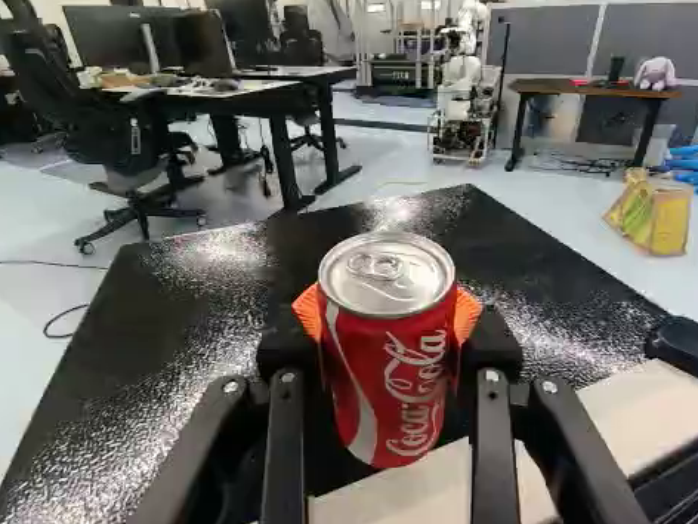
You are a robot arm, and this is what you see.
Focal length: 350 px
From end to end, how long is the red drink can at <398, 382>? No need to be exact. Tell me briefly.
The longest side of the red drink can at <398, 382> is approximately 11cm.
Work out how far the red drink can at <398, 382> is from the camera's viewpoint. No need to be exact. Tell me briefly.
Relative to the camera, the red drink can at <398, 382> sits at a depth of 13cm.
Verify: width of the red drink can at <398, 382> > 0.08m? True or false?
False.
